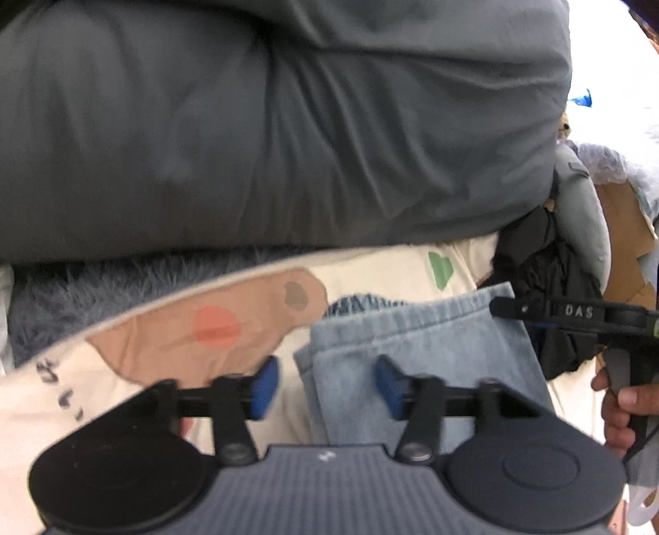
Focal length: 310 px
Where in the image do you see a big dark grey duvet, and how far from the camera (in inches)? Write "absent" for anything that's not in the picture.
(267, 135), 7.4 in
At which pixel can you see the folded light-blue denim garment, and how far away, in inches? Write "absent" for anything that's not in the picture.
(429, 354), 7.2 in
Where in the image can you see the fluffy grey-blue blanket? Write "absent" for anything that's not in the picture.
(82, 296)
